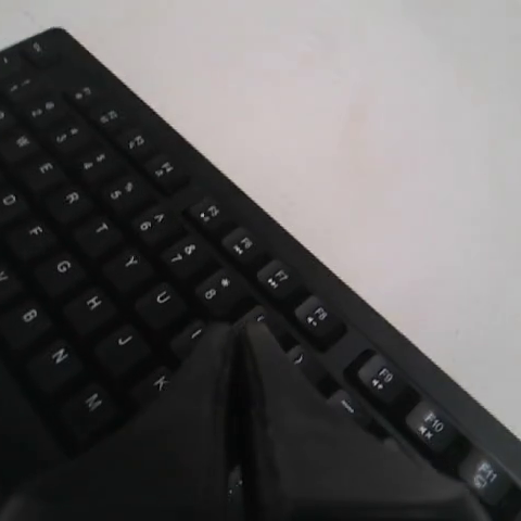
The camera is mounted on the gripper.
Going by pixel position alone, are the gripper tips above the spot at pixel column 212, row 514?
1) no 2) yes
2
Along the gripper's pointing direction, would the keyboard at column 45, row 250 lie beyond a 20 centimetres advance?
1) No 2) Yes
1
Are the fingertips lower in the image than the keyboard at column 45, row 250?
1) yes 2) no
1
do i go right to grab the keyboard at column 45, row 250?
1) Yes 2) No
2
